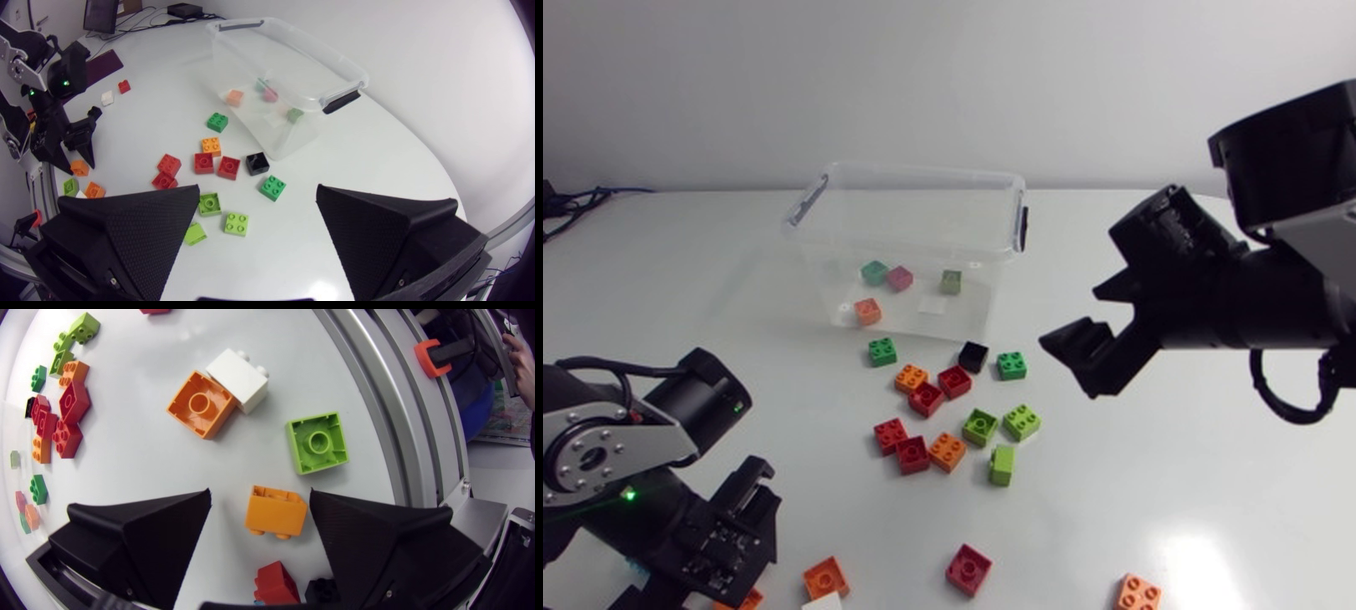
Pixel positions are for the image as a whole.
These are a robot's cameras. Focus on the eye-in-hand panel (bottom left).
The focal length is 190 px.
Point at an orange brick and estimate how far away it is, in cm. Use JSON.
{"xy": [275, 512], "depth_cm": 9.5}
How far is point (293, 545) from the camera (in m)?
0.126
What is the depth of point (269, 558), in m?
0.125
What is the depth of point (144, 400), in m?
0.128
